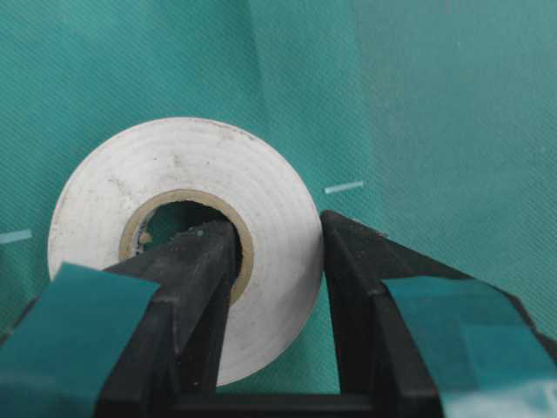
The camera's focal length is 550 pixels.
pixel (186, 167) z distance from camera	14.5 cm
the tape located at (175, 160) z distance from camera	14.6 cm
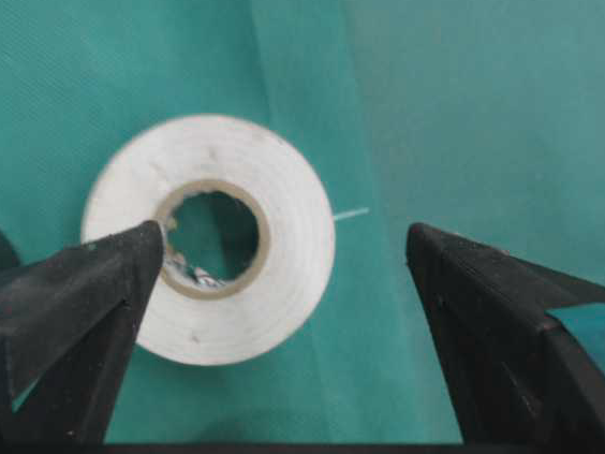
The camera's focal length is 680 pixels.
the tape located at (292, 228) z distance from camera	20.8 cm
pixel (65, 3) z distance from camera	22.6 cm
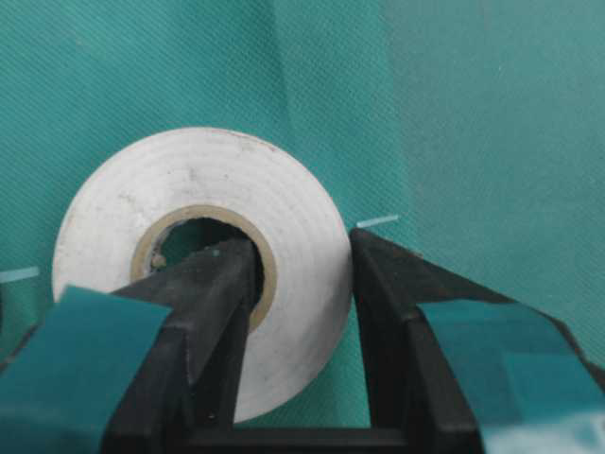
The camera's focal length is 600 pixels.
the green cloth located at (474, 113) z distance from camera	17.1 cm
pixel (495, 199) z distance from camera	17.4 cm
